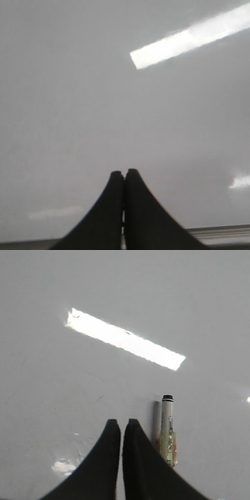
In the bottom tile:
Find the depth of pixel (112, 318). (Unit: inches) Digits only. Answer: 13.4
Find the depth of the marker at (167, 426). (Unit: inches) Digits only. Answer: 13.0
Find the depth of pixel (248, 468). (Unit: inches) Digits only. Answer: 15.7
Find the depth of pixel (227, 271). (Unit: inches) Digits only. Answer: 18.6
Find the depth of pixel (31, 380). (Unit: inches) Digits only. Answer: 11.1
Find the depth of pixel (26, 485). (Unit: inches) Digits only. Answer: 10.3
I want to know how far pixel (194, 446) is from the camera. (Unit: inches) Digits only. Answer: 14.3
